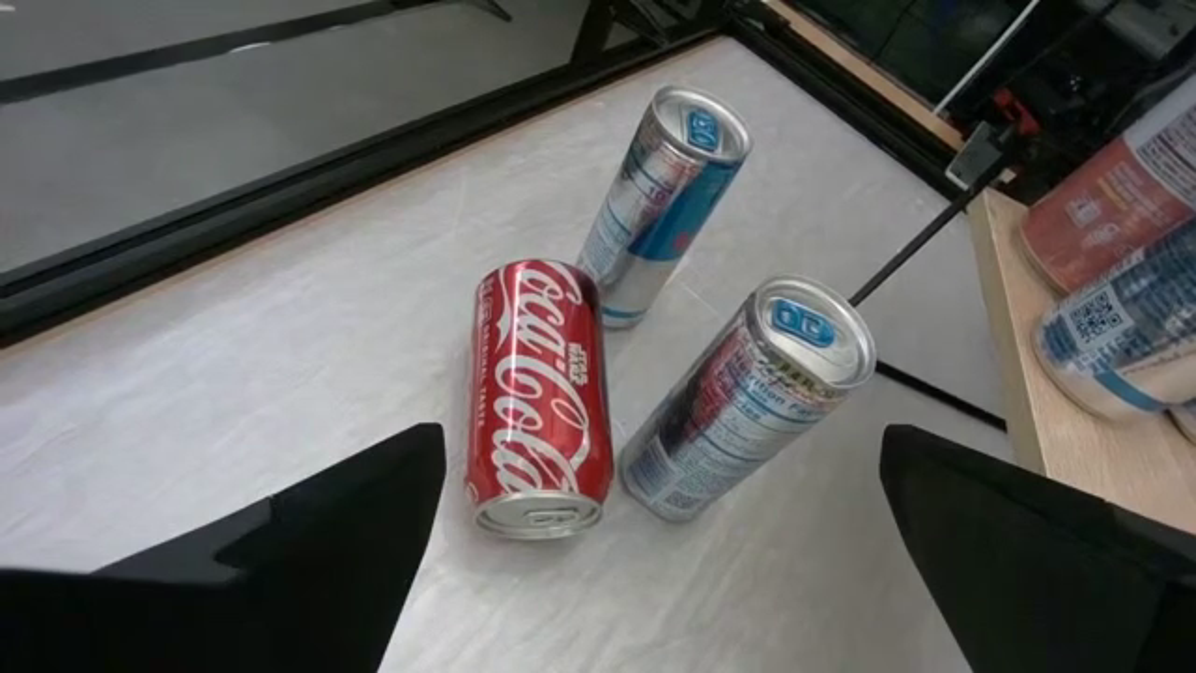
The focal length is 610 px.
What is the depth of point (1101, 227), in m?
0.250
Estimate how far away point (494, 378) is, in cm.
25.8
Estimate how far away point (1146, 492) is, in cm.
21.5
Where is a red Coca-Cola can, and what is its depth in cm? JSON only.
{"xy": [542, 457], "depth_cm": 23.5}
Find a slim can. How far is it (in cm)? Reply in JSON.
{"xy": [1114, 339], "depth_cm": 21.4}
